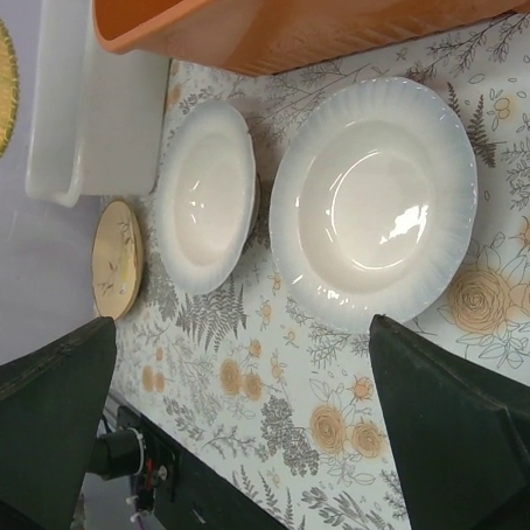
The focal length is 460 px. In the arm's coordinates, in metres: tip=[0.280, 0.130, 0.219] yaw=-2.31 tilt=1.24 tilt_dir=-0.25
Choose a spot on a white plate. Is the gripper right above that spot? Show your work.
White plate: at (375, 194)
Going straight down, the gripper lands at: (522, 323)
Offset right in the image ~ -0.093 m
Offset up in the image ~ 0.096 m
Image right, in the arm's axes = (cos(yaw), sin(yaw)) = (cos(-2.31), sin(-2.31)) = (-0.674, -0.739)
Image up, in the arm's axes = (-sin(yaw), cos(yaw)) = (0.739, -0.674)
Move = offset right * image right + offset up * image up = -0.093 * (-0.674, -0.739) + 0.096 * (0.739, -0.674) = (0.134, 0.004) m
Goal = tip + move = (0.280, 0.130) + (0.134, 0.004) = (0.414, 0.134) m
Distance to move = sqrt(0.134**2 + 0.004**2) = 0.134 m
Lined up (within 0.02 m)? 0.134 >= 0.02, so no
